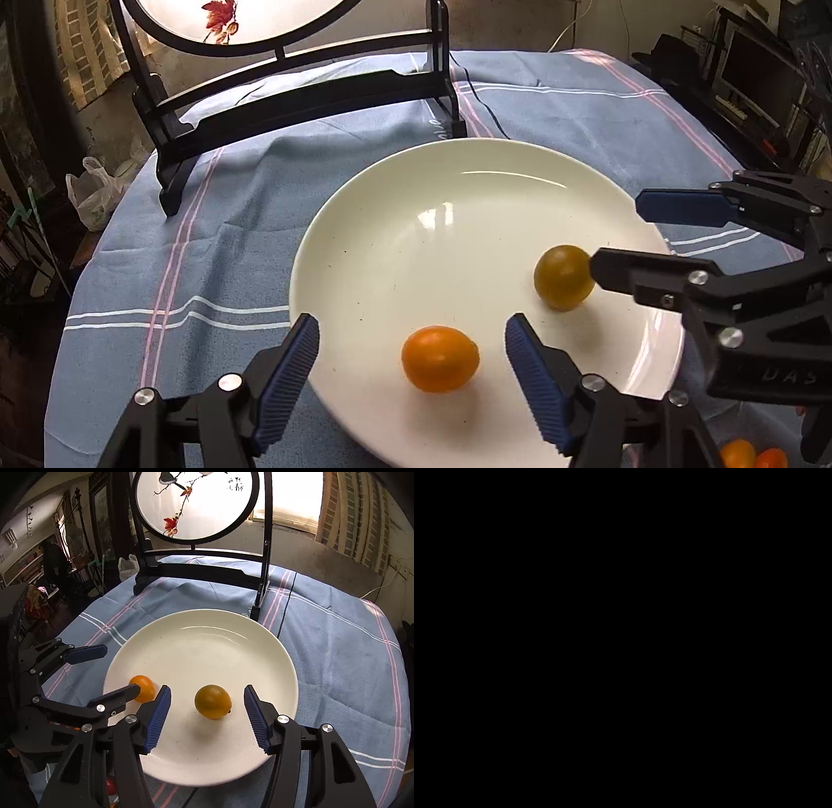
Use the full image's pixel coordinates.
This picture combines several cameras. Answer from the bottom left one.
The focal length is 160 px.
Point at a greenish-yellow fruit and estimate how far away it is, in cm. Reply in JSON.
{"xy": [213, 701], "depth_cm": 15.8}
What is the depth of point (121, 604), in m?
0.376
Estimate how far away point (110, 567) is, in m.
1.280
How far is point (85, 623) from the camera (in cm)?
33.5
